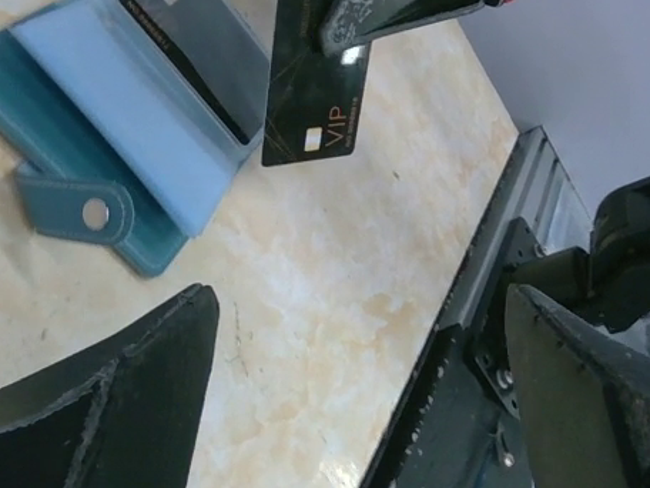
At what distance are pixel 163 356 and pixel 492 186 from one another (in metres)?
0.482

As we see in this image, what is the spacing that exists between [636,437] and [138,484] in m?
0.075

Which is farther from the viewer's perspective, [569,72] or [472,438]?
[569,72]

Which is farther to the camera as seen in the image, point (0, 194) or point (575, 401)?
point (0, 194)

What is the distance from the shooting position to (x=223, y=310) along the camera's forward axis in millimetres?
272

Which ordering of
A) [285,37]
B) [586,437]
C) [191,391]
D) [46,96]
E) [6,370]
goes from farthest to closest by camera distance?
[285,37], [46,96], [6,370], [191,391], [586,437]

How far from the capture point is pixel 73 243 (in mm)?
229

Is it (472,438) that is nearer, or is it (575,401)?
(575,401)

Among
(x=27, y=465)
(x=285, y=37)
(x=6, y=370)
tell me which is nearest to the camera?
(x=27, y=465)

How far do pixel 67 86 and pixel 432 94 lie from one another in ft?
1.181

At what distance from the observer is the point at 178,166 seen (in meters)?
0.254

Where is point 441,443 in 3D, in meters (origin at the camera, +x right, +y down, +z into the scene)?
(0.068, 0.115, 0.359)

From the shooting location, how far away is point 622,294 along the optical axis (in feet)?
1.310

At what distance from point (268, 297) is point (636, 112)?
0.560 meters

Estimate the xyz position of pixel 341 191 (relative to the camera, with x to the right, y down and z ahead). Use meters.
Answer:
(0.010, -0.031, 0.369)

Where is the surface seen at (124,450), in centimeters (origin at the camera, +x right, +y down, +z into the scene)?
(-3.0, 3.1, 9.5)

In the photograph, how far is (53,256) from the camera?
222 mm

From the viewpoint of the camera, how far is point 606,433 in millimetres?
87

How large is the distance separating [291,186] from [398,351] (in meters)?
0.115

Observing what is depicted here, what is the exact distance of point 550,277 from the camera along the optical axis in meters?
0.444

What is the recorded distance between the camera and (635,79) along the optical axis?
653 millimetres

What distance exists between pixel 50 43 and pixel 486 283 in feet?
1.124

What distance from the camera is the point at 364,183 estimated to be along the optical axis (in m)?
0.390
